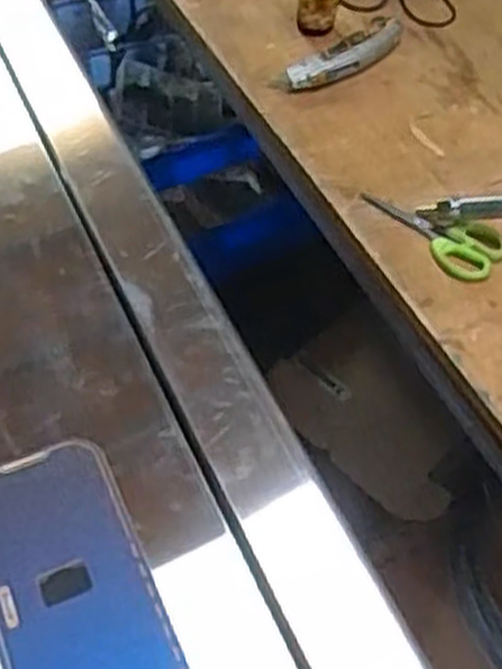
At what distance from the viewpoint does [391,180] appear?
82.3cm

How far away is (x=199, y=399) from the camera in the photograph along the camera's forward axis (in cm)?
68.5

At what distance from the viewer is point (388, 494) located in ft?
4.151

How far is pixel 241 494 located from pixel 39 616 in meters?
0.145

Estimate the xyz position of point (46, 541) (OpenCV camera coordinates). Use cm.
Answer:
(-13.2, 13.4, 63.2)

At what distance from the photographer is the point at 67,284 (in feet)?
2.525

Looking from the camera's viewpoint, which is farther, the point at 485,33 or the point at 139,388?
the point at 485,33

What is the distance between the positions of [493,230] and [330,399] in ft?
1.900

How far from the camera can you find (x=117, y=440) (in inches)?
26.88

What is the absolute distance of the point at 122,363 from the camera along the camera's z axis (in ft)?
2.369

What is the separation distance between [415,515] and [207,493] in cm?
67.1

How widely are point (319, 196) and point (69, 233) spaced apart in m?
0.216

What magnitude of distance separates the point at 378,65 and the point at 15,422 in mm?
498

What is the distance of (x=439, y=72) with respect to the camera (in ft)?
3.033

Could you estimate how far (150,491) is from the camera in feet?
2.160

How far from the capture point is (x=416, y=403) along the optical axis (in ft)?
4.189

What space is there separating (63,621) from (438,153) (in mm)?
510

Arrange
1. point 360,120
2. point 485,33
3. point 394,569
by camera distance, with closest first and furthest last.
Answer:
1. point 360,120
2. point 485,33
3. point 394,569

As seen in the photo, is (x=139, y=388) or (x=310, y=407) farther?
(x=310, y=407)

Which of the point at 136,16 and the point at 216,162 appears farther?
the point at 136,16

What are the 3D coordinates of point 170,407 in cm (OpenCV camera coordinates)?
(-5.8, 5.2, 69.0)

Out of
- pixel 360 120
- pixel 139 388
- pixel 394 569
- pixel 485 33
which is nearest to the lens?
pixel 139 388

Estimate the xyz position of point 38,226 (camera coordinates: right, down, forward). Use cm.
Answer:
(-18.1, -9.3, 80.6)
